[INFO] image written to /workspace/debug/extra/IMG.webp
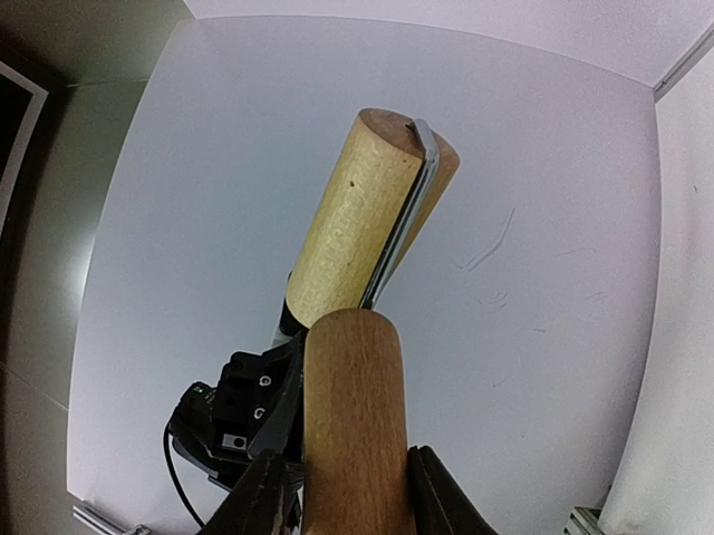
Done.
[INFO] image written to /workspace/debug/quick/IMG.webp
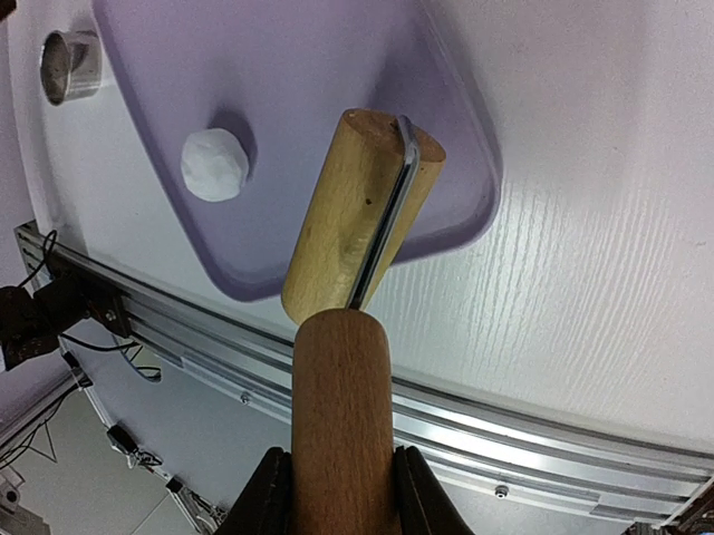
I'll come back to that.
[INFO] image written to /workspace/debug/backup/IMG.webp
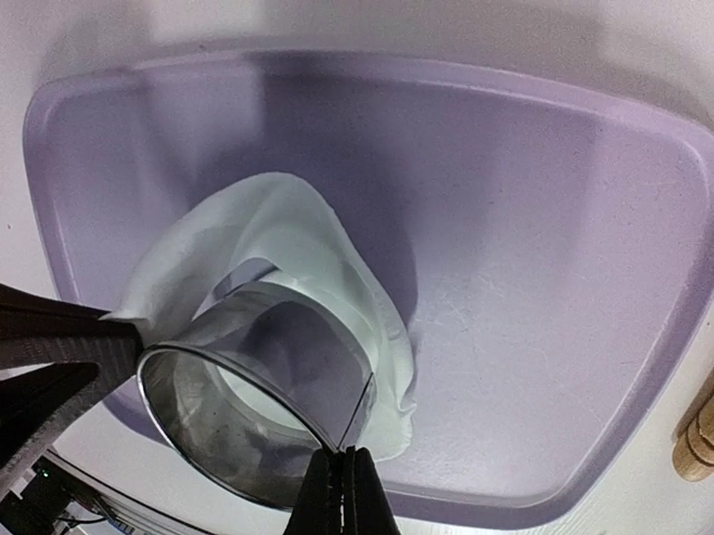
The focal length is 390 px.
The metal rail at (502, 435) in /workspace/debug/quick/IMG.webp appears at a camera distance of 9.4 inches.
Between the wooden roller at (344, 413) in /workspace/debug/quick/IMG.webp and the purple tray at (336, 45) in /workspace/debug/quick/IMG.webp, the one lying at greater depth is the purple tray.
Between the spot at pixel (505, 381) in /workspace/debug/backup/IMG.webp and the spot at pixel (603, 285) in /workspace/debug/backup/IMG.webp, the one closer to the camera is the spot at pixel (603, 285) in /workspace/debug/backup/IMG.webp.
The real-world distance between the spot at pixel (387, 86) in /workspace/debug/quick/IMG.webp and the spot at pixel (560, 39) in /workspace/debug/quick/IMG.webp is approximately 3.5 inches.
